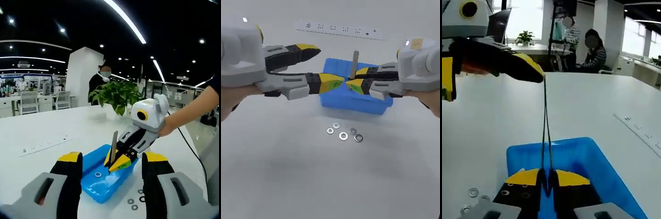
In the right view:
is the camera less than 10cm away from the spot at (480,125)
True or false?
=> false
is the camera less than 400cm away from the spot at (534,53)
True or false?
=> true
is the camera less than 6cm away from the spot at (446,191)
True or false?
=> false
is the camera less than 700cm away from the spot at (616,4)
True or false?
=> true
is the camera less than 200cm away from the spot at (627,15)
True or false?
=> false
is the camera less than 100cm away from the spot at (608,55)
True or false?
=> false
